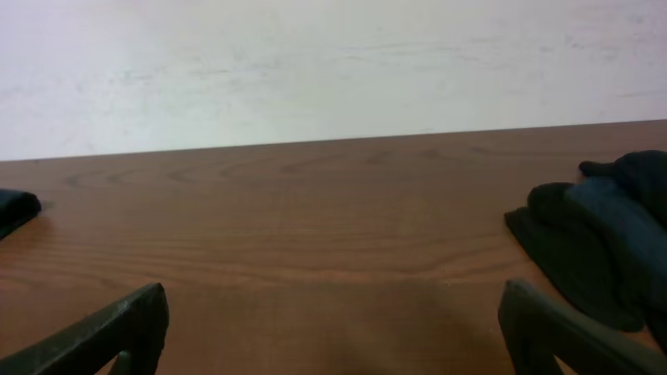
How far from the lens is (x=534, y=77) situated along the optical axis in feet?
1.690

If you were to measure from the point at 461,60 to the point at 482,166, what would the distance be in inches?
6.63

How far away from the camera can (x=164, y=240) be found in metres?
0.406

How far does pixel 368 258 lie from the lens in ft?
1.120

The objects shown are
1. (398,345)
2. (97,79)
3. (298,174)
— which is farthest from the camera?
(97,79)

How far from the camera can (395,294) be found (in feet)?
0.988

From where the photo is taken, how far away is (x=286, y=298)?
31.1 centimetres

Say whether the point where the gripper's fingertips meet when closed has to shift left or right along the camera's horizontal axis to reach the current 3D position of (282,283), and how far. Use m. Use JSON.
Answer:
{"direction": "left", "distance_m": 0.046}

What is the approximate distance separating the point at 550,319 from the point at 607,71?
60.1cm

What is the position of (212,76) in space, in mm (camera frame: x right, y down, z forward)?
(-197, -182, 559)

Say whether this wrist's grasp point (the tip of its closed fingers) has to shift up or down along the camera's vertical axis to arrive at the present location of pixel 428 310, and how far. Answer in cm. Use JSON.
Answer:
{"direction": "down", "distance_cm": 7.0}

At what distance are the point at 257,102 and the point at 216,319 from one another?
380mm

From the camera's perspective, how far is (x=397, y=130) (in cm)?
57.8

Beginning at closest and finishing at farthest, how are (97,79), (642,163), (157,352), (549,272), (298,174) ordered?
1. (157,352)
2. (549,272)
3. (642,163)
4. (298,174)
5. (97,79)

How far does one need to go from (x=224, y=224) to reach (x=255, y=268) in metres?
0.097

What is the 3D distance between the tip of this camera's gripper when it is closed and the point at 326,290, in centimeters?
22.7

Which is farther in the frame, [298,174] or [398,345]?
[298,174]

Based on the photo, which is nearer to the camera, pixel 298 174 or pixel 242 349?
pixel 242 349

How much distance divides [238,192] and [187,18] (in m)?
0.284

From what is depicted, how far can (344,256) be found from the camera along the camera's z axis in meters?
0.348

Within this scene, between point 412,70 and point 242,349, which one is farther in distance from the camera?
point 412,70

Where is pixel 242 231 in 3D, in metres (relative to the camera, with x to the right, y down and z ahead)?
(-0.105, 0.054, 0.403)

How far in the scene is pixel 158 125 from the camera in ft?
2.017

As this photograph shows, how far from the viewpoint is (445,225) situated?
37.3 cm

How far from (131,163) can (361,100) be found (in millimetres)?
429

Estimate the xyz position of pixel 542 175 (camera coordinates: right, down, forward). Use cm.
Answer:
(27.4, -1.4, 43.4)

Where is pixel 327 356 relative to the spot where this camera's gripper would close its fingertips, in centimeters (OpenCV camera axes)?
(-0.2, 9.6, 16.3)
